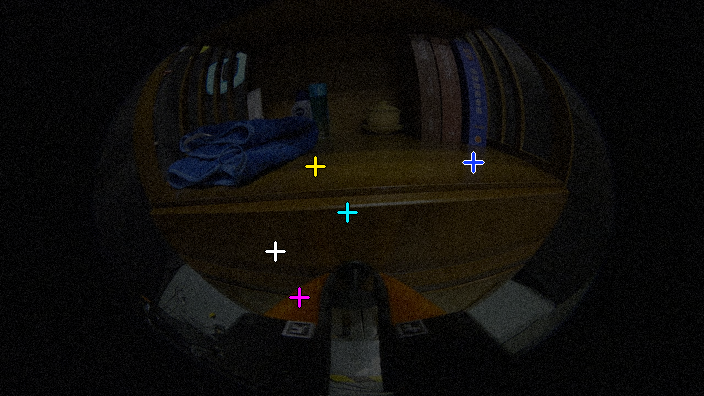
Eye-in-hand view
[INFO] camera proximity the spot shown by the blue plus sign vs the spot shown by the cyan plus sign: the spot shown by the cyan plus sign
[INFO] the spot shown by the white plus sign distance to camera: 12.0 centimeters
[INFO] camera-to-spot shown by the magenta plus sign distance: 9.4 centimeters
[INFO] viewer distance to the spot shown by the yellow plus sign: 16.2 centimeters
